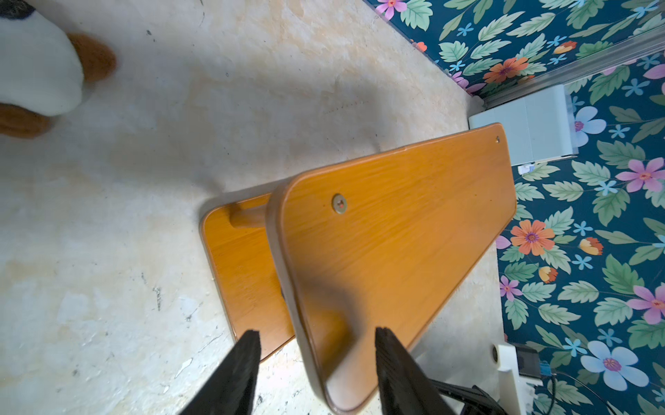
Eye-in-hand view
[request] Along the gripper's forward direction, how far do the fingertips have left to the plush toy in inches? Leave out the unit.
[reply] 3.6
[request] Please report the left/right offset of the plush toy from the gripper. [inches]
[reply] left: 6.1
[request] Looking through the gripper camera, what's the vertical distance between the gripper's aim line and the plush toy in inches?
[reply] up: 3.9
